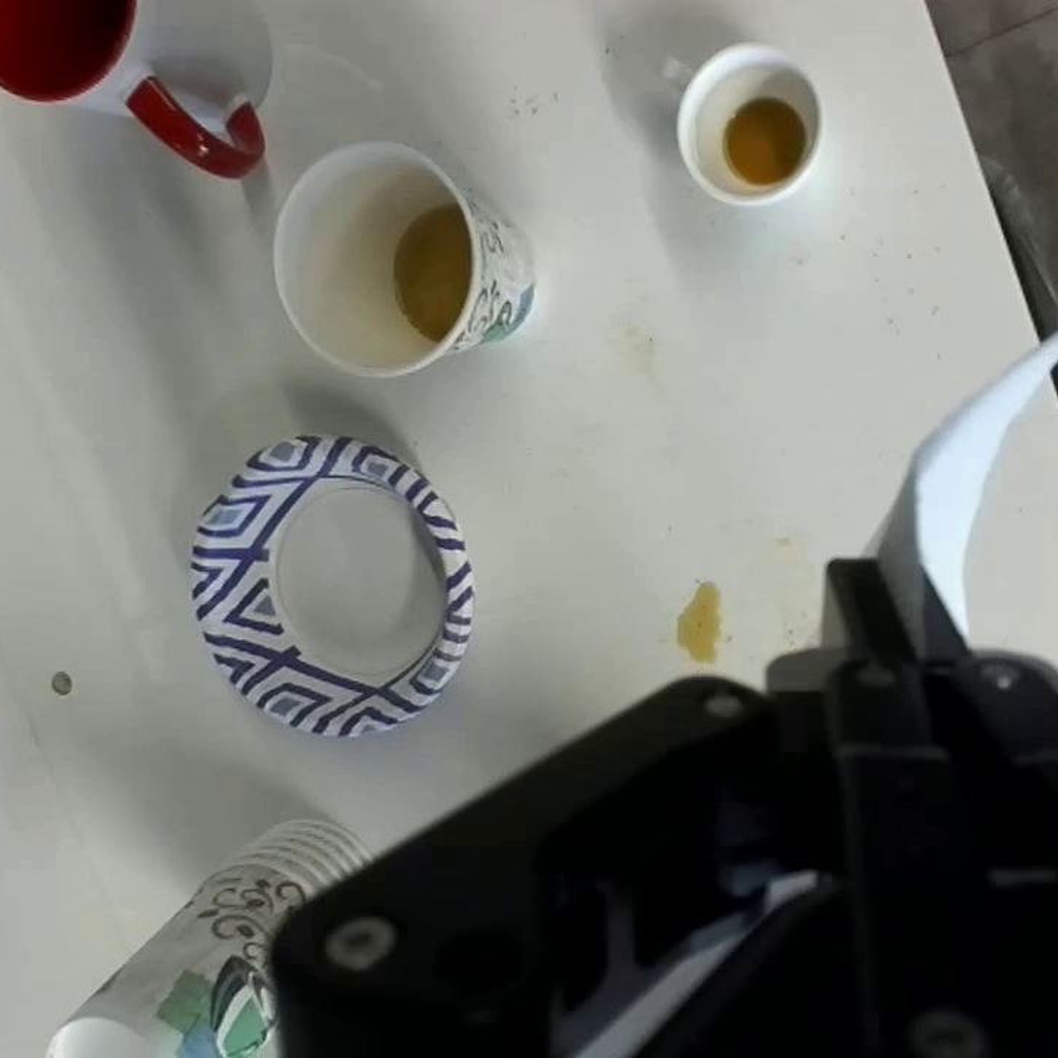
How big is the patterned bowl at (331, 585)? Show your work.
Real size ≈ 14.8 cm
Opposite edges: (264, 449), (400, 722)
Apparent size = √((400 - 264)² + (722 - 449)²) = 305 px
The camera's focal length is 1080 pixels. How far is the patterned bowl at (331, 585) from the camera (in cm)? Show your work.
Depth = focal length · real size / apparent size = 1080 · 14.8 / 305 = 52.4 cm
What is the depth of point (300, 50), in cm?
52.2
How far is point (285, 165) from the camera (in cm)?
53.3
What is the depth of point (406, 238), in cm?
49.5
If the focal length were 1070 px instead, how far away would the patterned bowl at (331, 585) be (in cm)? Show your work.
Depth = focal length · real size / apparent size = 1070 · 14.8 / 305 = 51.9 cm
